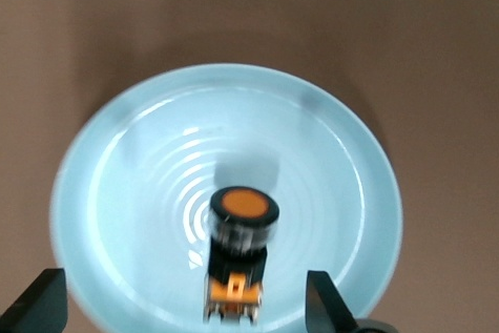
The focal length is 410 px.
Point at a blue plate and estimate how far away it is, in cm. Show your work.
Location: (195, 130)
Edge pixels: (92, 320), (356, 118)
Apparent span = sqrt((356 - 92)**2 + (320 - 118)**2) = 332 px
Actual span ~ 18.4 cm
Depth = focal length * actual span / apparent span = 410 * 18.4 / 332 = 22.7 cm
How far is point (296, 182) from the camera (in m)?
0.22
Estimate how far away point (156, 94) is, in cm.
20.2
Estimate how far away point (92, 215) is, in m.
0.23
